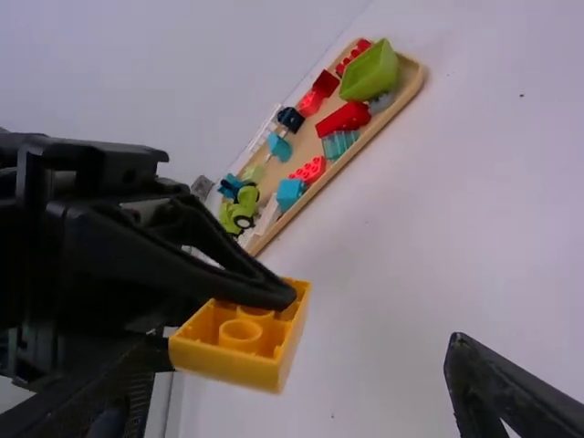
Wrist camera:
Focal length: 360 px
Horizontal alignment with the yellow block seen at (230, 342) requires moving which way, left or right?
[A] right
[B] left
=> [B] left
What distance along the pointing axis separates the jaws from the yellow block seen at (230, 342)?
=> 0.005 m
